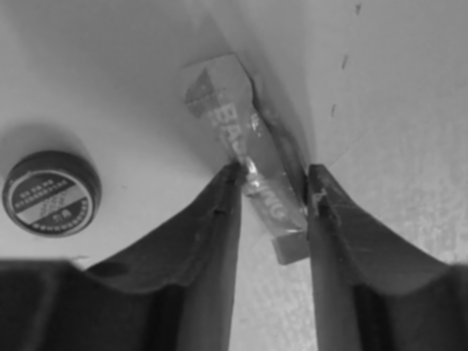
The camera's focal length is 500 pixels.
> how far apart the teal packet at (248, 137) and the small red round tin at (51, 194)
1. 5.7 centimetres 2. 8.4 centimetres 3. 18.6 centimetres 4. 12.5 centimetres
1.
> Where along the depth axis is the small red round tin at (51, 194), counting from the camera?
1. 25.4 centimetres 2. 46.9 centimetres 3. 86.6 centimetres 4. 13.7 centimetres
4.
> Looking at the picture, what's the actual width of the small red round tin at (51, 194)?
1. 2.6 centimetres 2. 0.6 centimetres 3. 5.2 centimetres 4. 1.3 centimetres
1.
